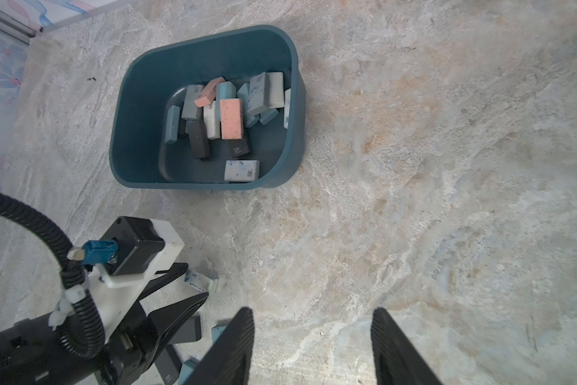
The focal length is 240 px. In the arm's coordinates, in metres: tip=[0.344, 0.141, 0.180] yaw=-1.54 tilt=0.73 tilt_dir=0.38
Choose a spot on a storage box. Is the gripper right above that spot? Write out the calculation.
Storage box: pixel (208, 55)
Going straight down, the gripper lands at: (363, 272)
Offset right in the image ~ -0.172 m
Offset up in the image ~ 0.234 m
Image right, in the arm's axes = (cos(yaw), sin(yaw)) = (cos(-1.54), sin(-1.54)) = (0.031, -1.000)
Image up, in the arm's axes = (-sin(yaw), cos(yaw)) = (1.000, 0.031)
Move = offset right * image right + offset up * image up = -0.172 * (0.031, -1.000) + 0.234 * (1.000, 0.031) = (0.229, 0.179) m
Goal = tip + move = (0.344, 0.141) + (0.229, 0.179) = (0.573, 0.320) m
Distance to move = sqrt(0.229**2 + 0.179**2) = 0.291 m
Lined up (within 0.02 m)? 0.291 >= 0.02, so no
